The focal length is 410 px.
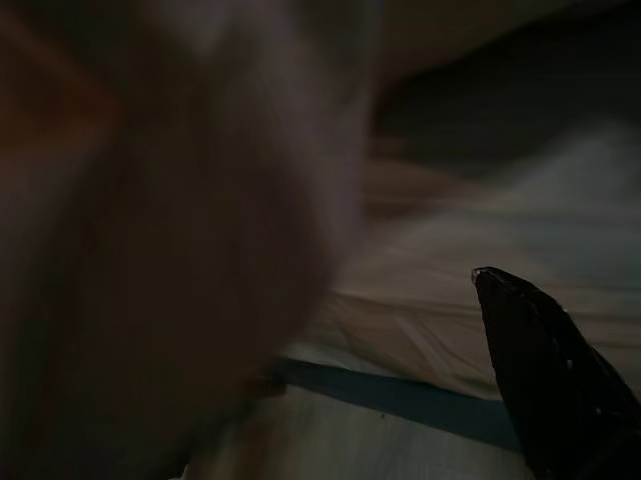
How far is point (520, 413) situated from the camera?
0.084 meters

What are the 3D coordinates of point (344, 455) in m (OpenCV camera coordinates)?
(0.031, 0.336, 0.624)

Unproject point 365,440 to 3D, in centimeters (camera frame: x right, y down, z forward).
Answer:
(6.2, 30.9, 61.6)

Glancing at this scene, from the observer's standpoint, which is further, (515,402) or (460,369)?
(460,369)

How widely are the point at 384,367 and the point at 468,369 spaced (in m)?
0.092

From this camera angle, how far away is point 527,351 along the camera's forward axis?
83mm

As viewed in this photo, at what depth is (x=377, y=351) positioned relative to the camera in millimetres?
369

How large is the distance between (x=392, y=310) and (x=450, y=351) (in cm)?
6.2

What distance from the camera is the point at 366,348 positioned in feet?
1.214

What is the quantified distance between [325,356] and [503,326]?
359mm

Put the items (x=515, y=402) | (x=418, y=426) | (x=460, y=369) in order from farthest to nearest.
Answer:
(x=418, y=426)
(x=460, y=369)
(x=515, y=402)

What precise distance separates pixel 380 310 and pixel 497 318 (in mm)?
210

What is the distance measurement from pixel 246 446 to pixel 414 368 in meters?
0.504

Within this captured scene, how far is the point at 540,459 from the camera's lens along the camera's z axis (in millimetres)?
76

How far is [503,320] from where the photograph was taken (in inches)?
3.72

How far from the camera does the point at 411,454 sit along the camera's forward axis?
1.889ft

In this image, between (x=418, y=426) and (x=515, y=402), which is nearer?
(x=515, y=402)

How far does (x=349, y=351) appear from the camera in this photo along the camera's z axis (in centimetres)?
39.4

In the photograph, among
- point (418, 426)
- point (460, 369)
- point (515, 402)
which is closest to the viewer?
point (515, 402)

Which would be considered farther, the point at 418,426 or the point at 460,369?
the point at 418,426

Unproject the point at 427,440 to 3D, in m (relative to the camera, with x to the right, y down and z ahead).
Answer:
(0.145, 0.285, 0.568)

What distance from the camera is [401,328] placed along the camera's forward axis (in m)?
0.318
